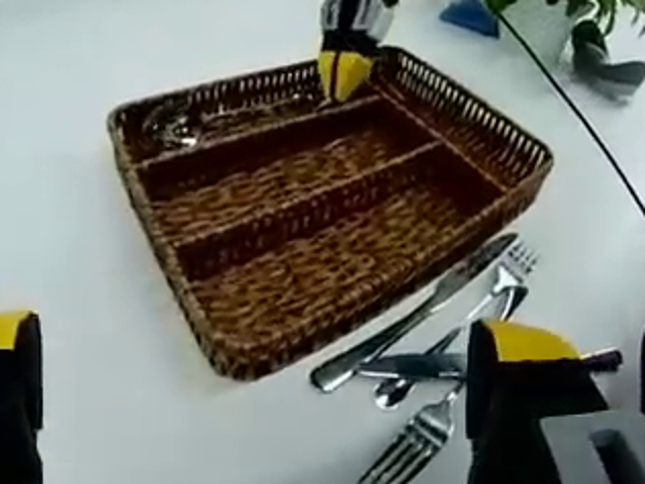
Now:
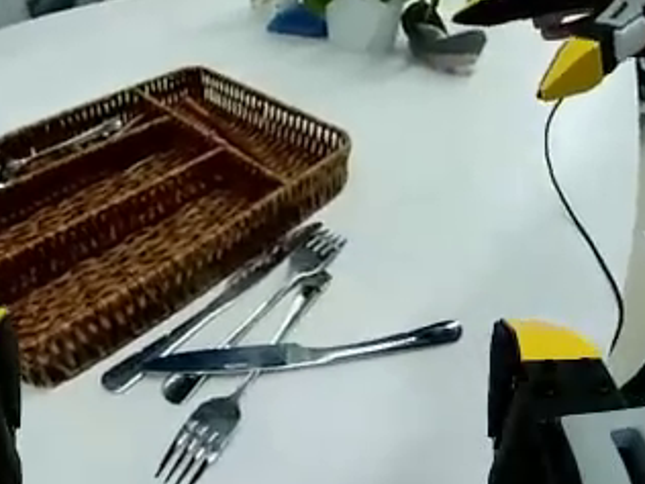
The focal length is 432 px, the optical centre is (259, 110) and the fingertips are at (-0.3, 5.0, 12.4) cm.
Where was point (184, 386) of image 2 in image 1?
[399, 391]
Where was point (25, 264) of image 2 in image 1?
[232, 238]
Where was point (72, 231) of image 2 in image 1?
[291, 210]
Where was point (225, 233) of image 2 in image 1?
[457, 237]
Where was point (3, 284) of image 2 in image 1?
[200, 258]
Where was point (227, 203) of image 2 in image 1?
[434, 199]
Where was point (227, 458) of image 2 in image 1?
[431, 466]
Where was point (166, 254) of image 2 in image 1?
[378, 246]
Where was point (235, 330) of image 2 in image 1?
[441, 336]
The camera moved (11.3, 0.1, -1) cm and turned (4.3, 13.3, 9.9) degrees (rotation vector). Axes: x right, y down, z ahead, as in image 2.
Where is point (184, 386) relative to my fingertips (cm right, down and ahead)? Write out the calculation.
Same point in image 1: (399, 391)
Lens distortion: too large to triangulate
Depth ≈ 23.2 cm
Right of the camera ≈ -4.8 cm
Down from the camera ≈ 17.6 cm
From the fingertips = (right, down, depth) - fingertips = (-4.8, 17.6, 23.2) - (-0.3, 5.0, 12.4) = (-4.5, 12.6, 10.8) cm
If I closed now, would that point be between the fingertips? no
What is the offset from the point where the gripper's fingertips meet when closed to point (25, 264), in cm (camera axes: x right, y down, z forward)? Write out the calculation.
Same point in image 1: (232, 238)
Lens distortion: too large to triangulate
Depth ≈ 27.9 cm
Right of the camera ≈ -17.8 cm
Down from the camera ≈ 11.7 cm
From the fingertips = (right, down, depth) - fingertips = (-17.8, 11.7, 27.9) - (-0.3, 5.0, 12.4) = (-17.5, 6.7, 15.5) cm
If I closed now, would that point be between the fingertips? no
